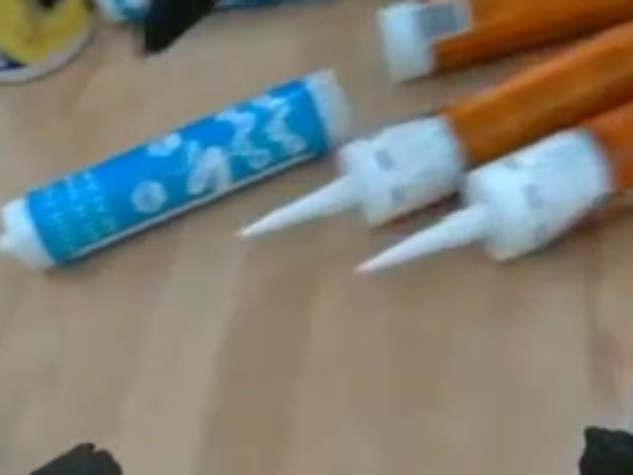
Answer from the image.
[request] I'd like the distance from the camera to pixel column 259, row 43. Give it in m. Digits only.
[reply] 0.625
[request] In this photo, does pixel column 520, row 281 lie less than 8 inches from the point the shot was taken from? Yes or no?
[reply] No
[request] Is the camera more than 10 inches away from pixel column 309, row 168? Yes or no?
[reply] Yes
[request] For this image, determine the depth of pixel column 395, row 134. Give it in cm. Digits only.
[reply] 44.4
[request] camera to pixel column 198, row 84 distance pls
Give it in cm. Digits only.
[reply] 60.5
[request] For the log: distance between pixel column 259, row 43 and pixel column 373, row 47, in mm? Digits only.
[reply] 93
